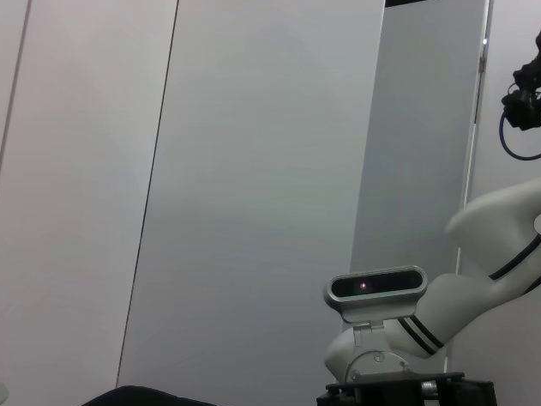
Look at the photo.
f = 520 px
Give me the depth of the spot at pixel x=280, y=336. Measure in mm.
925 millimetres.

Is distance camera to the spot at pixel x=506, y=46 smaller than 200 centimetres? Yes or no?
yes

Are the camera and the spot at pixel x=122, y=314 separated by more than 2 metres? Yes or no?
no

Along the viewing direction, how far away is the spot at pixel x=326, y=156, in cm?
The depth is 93.8 centimetres.

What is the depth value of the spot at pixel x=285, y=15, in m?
0.925 metres, roughly.

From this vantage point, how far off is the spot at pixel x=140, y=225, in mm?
Approximately 935 millimetres.

